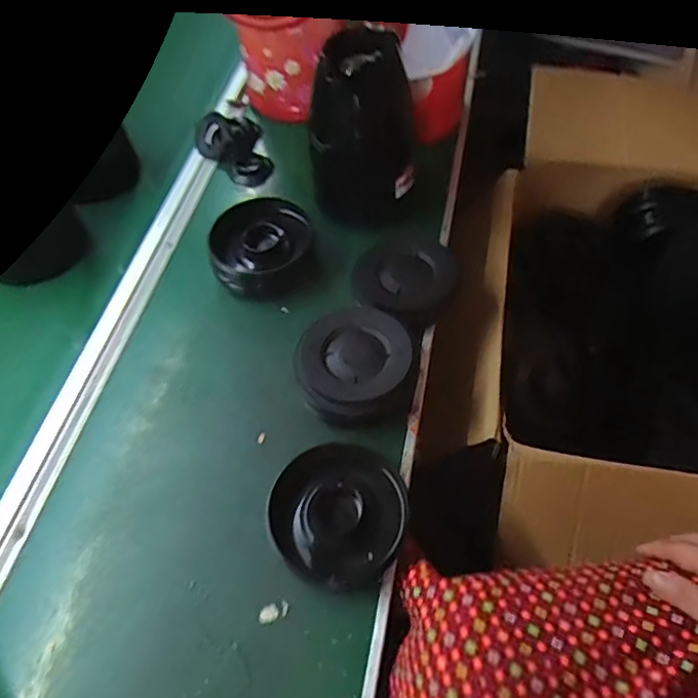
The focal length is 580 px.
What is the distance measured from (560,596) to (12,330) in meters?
0.720

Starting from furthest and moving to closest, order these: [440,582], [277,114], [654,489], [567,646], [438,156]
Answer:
[277,114], [438,156], [654,489], [440,582], [567,646]

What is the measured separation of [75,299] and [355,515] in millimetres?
496

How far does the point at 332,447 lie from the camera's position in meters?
0.529

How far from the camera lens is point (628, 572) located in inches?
17.44

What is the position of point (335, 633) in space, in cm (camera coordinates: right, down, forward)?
(-1.1, 23.3, 47.0)

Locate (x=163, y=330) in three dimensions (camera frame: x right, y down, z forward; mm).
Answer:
(-211, -22, 655)

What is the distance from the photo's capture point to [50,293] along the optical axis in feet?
2.476

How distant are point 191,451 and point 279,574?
15.5 cm

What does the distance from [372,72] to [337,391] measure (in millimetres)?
354

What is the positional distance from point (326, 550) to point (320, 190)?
42.9cm

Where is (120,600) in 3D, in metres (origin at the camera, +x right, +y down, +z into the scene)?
(-0.196, 0.216, 0.494)

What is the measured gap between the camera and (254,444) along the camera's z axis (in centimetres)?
56.9

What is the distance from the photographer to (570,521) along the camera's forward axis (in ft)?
1.919

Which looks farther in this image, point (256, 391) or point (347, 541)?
point (256, 391)

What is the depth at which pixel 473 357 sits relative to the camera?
0.728 m

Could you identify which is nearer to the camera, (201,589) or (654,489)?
(201,589)

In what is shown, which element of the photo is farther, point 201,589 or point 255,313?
point 255,313

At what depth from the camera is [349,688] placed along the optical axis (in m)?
0.449

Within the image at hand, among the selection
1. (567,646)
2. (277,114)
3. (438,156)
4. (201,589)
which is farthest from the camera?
(277,114)

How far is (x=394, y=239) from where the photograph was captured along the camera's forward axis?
0.672 metres

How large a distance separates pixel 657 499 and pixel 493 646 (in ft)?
0.902

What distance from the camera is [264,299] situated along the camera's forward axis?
66.3cm
